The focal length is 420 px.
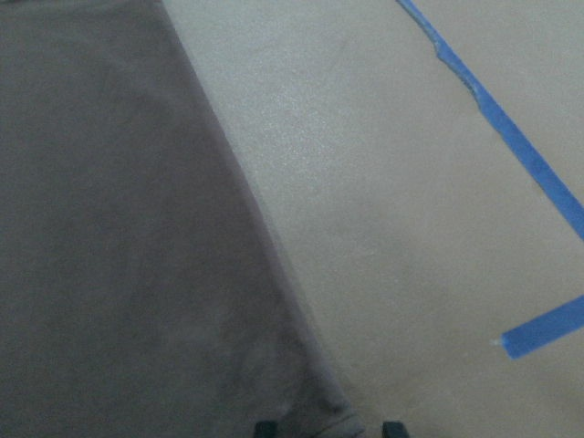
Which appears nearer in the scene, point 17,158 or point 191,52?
point 17,158

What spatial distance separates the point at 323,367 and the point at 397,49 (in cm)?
17.5

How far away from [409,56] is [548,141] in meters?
0.085

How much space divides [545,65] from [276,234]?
16.9cm

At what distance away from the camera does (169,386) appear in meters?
0.170

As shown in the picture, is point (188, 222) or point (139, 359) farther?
point (188, 222)

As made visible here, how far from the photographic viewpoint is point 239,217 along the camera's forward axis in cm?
20.1

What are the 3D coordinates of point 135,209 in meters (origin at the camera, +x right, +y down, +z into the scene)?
(-0.078, -0.004, 0.208)

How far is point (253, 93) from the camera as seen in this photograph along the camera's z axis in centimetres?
23.4

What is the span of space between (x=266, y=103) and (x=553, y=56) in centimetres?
15.6

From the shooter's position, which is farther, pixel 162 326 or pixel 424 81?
pixel 424 81

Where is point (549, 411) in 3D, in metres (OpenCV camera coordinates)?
(0.094, 0.071, 0.154)

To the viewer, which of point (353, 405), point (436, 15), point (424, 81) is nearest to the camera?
point (353, 405)

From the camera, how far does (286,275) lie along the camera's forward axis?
7.34 inches

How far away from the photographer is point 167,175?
215mm

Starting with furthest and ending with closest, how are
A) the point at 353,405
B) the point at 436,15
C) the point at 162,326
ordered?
the point at 436,15 → the point at 162,326 → the point at 353,405

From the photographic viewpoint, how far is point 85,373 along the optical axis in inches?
6.91

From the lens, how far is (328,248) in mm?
190

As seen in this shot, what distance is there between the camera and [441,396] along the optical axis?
0.160m

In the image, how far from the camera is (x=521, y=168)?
198 mm

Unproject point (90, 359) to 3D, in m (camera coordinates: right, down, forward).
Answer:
(-0.085, 0.060, 0.178)

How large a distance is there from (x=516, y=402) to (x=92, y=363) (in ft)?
0.553

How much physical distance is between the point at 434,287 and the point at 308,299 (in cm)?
5.3
